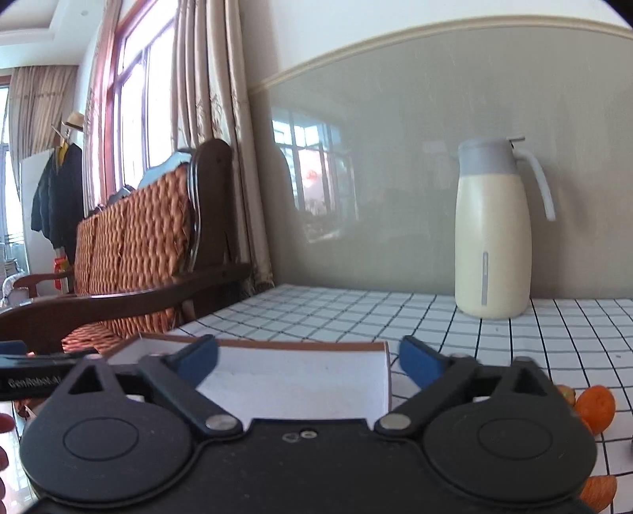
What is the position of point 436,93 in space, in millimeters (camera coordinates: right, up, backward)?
(247, 349, -469)

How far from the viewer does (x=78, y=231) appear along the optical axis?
1.479 metres

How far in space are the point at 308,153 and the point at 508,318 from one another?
0.551m

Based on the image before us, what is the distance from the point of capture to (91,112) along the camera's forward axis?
1.398 meters

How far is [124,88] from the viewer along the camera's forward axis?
1472mm

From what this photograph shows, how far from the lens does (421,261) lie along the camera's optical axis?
0.570 m

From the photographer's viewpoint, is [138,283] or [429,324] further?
[138,283]

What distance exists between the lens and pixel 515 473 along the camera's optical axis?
0.035 meters

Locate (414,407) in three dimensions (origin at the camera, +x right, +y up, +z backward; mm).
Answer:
(25, -33, -62)

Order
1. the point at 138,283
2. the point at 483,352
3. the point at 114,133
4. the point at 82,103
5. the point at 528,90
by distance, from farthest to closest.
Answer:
the point at 82,103
the point at 114,133
the point at 138,283
the point at 528,90
the point at 483,352

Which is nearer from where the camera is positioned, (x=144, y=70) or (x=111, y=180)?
(x=144, y=70)

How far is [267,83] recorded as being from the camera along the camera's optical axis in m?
0.686

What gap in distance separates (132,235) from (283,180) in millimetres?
561

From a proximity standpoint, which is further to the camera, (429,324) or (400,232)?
(400,232)

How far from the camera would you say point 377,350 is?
0.925 feet

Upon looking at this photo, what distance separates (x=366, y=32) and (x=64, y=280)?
244.8cm

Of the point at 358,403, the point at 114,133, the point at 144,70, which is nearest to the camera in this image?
the point at 358,403

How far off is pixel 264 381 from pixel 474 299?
31.9 cm

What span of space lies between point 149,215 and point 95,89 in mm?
1630

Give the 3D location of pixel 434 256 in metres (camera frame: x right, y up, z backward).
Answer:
(0.244, 0.027, -0.551)

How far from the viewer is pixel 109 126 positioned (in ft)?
5.037

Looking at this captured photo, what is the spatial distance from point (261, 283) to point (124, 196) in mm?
809

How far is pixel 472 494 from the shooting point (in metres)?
0.034
